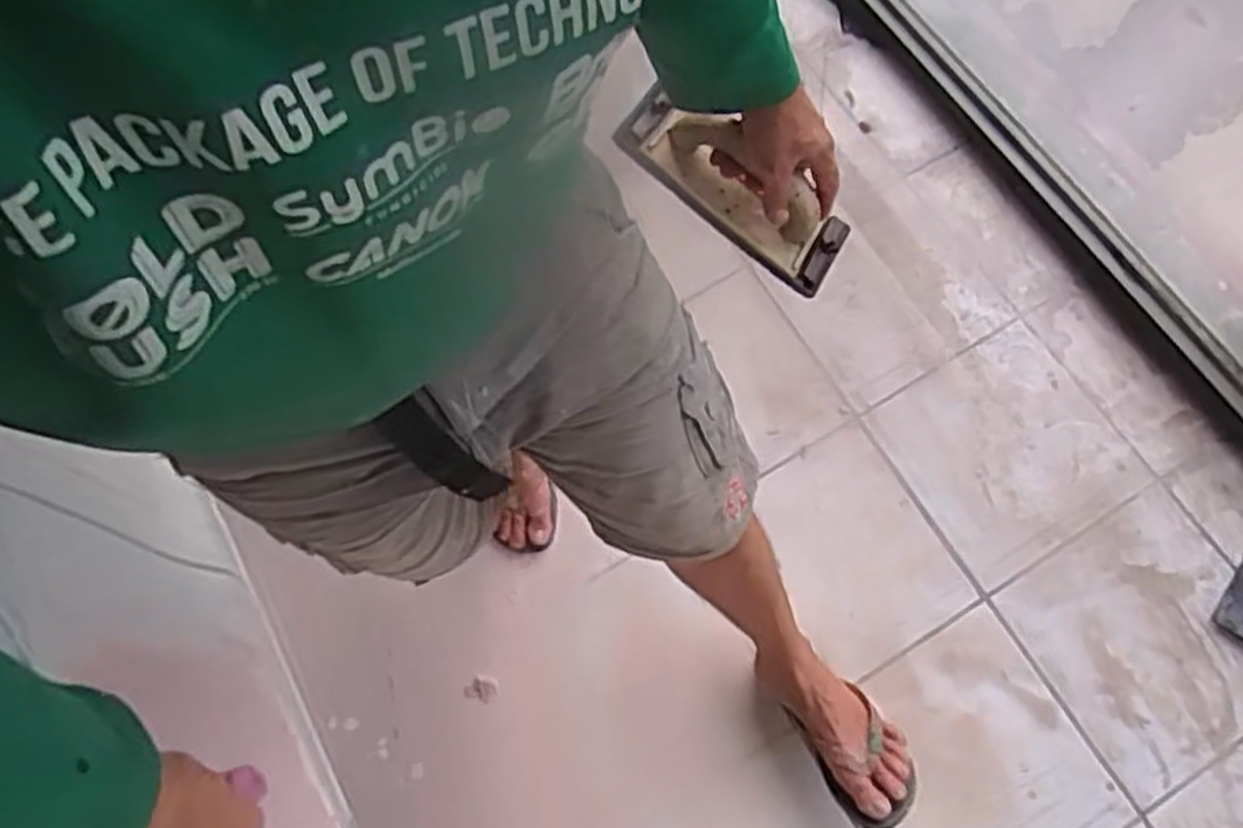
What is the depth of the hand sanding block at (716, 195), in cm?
81.9
